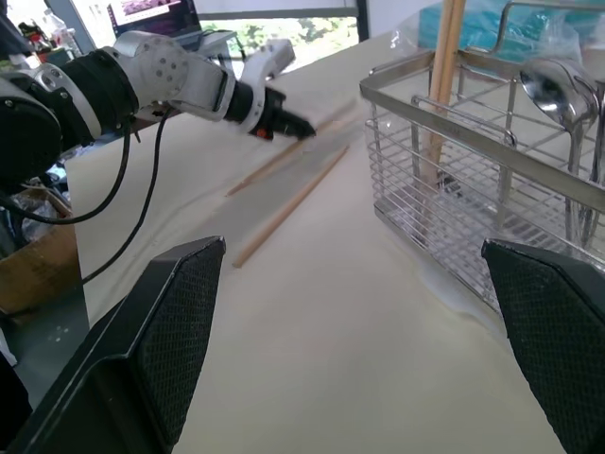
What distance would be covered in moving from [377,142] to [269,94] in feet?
0.593

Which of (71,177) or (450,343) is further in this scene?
(71,177)

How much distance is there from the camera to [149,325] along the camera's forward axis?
0.200 feet

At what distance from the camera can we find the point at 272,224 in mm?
392

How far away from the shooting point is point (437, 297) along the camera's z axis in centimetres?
28.0

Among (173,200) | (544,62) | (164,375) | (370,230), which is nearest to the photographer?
(164,375)

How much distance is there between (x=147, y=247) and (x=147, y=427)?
364mm

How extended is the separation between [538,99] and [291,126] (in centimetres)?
30.3

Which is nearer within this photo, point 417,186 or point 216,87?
point 417,186

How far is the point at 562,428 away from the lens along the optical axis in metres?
0.070

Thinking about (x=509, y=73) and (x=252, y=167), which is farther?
(x=252, y=167)

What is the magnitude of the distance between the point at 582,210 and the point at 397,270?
0.149 meters

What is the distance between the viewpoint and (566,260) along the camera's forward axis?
7.5 cm

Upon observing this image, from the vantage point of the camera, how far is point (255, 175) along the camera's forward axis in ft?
1.562

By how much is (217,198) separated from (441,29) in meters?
0.290

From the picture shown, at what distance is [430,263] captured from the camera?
30.6 cm

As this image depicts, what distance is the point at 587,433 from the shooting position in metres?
0.064

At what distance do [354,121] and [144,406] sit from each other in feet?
1.705

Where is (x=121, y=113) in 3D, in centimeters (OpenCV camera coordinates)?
(-15.2, -9.8, 32.1)

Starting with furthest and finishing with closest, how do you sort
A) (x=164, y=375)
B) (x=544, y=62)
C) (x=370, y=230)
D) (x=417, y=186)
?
(x=370, y=230) > (x=417, y=186) > (x=544, y=62) > (x=164, y=375)

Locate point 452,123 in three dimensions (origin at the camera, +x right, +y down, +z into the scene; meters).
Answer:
(0.084, -0.056, 0.202)

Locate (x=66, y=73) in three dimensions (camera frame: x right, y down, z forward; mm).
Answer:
(-180, -120, 288)

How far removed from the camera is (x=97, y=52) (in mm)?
307
